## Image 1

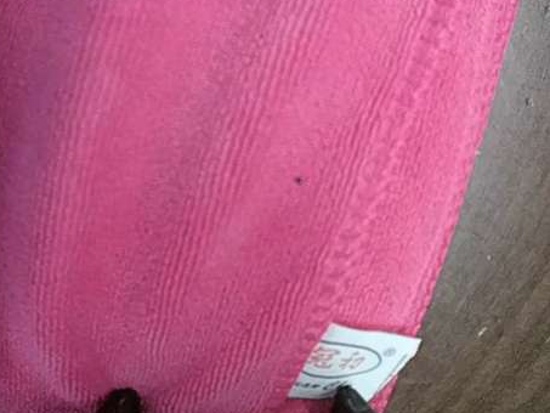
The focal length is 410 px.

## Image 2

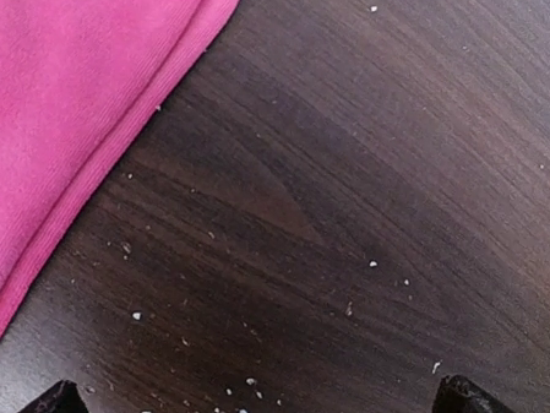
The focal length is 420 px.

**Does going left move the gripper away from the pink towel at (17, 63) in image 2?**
No

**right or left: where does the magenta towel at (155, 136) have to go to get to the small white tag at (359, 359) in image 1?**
right

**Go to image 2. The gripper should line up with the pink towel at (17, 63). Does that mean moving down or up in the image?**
up

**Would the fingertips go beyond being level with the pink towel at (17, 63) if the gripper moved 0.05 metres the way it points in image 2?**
No

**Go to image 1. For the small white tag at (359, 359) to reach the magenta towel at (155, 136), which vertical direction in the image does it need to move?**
up

